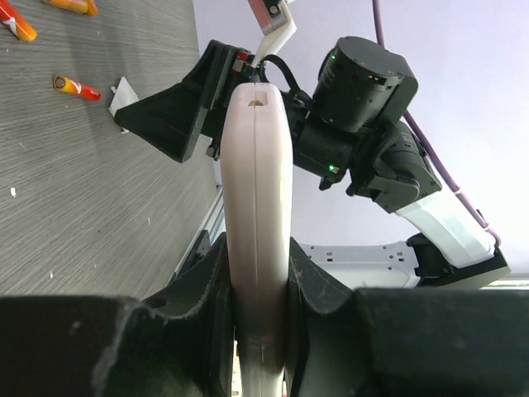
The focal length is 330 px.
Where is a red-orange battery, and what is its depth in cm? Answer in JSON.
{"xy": [64, 84], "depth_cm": 22.7}
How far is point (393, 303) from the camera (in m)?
0.04
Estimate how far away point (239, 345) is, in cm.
11.0
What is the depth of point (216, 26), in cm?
64.2
